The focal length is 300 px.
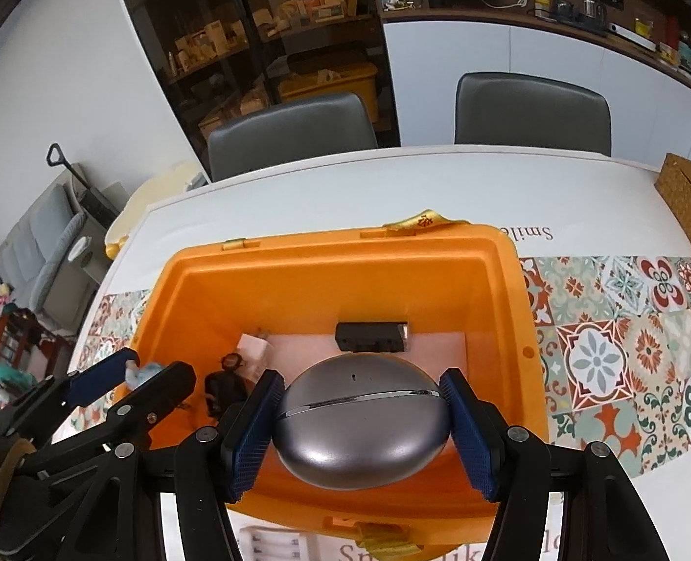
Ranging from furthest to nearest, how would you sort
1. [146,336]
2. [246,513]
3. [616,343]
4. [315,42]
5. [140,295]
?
[315,42] → [140,295] → [616,343] → [146,336] → [246,513]

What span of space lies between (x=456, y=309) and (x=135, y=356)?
25.3cm

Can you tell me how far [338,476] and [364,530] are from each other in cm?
5.6

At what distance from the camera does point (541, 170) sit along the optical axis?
438mm

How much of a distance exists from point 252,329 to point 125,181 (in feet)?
6.445

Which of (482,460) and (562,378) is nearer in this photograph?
(482,460)

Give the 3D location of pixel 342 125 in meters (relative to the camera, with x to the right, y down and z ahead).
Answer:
(-0.009, -0.310, 0.546)

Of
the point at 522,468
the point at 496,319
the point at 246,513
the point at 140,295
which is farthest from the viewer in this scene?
the point at 140,295

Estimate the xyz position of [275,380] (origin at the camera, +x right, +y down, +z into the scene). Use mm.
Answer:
(-26, 36, 105)

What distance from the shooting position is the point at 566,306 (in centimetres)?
28.5

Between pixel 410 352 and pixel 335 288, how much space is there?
0.105 meters

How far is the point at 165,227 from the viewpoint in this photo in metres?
0.584

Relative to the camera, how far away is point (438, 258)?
0.206 metres

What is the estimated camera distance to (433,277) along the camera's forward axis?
8.78 inches

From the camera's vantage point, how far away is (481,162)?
477 millimetres

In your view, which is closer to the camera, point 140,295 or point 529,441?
point 529,441

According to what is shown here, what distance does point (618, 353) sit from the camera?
0.760ft

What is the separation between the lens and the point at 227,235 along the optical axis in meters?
0.497

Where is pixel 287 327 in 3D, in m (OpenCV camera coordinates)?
(-0.063, 0.050, 0.317)

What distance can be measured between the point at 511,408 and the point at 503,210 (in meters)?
0.347

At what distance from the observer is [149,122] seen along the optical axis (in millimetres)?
1239

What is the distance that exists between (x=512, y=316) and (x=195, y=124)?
53.64 inches

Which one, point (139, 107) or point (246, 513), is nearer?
point (246, 513)
